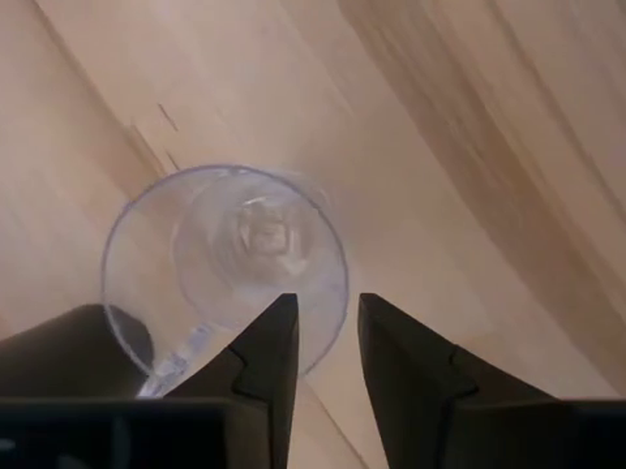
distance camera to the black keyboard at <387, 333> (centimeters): Not found.
distance from the rim wall at <339, 302> to the point at <106, 391> (centimeters): 10.8
